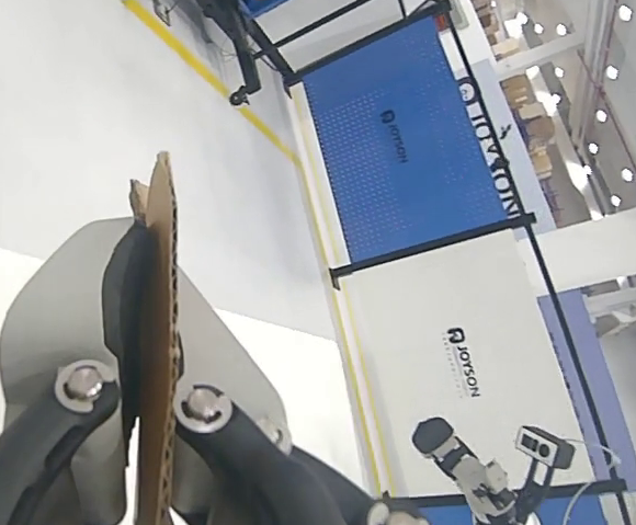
Q: Give the depth of the spot at (344, 196) relative to the camera. [feet]
A: 12.3
Q: Estimate how far from the lens the spot at (204, 110) is. [feet]
A: 7.9
Q: How far off is the spot at (159, 275) from whoever took this picture (feet)?
A: 0.4
Q: What depth would a depth sensor at the camera report for the spot at (624, 504) (feet)?
A: 9.7
